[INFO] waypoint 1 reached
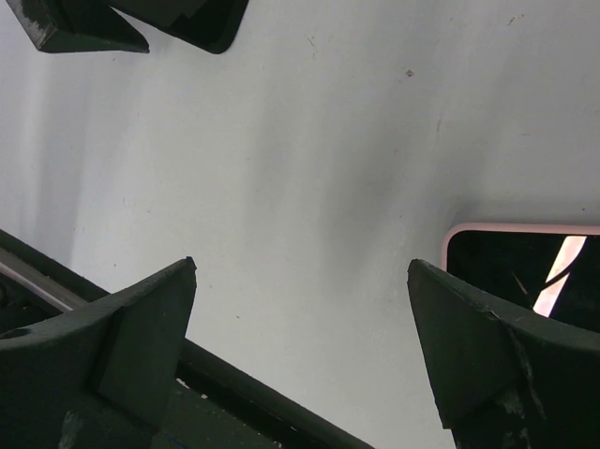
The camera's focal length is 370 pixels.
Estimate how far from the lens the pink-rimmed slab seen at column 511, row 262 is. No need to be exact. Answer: 0.20 m
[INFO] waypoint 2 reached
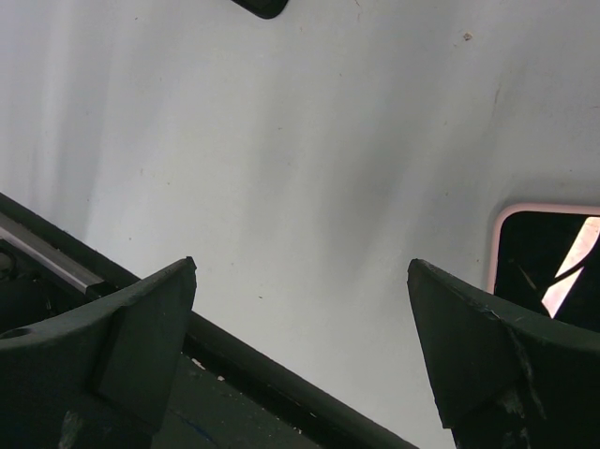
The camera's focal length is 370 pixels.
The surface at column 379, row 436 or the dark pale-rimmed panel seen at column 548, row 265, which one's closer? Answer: the dark pale-rimmed panel seen at column 548, row 265
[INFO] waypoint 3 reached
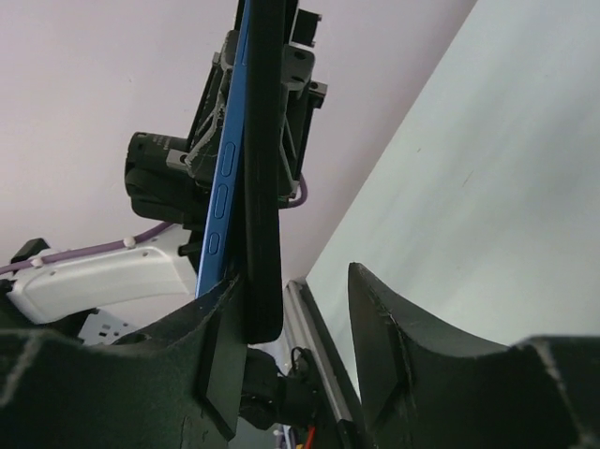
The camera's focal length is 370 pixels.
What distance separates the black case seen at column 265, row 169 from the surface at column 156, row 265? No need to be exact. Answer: 0.26 m
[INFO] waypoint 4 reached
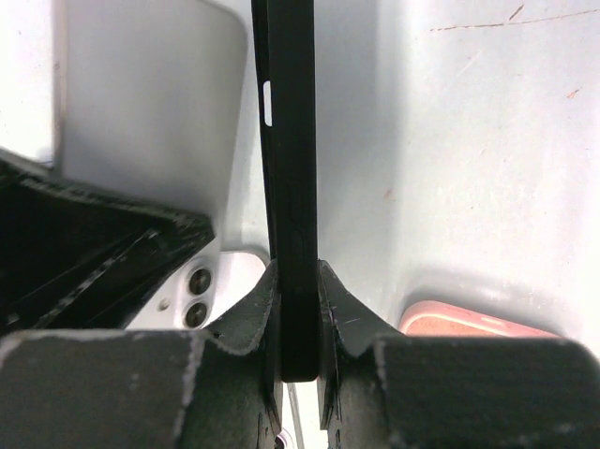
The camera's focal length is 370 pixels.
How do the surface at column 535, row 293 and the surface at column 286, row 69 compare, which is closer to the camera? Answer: the surface at column 286, row 69
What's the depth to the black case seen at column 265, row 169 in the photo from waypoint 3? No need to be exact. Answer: 0.12 m
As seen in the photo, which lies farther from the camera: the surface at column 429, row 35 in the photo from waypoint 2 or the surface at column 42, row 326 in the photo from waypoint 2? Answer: the surface at column 429, row 35 in the photo from waypoint 2
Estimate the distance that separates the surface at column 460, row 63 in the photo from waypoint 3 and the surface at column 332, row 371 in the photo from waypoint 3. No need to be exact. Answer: 0.53 m
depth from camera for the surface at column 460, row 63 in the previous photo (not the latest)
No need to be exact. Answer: 0.59 m
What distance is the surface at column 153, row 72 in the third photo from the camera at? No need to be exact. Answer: 0.60 m
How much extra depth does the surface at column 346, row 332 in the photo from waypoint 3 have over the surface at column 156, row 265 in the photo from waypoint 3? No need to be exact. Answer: 0.23 m
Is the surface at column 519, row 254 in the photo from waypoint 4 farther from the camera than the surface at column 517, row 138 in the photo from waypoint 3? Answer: no
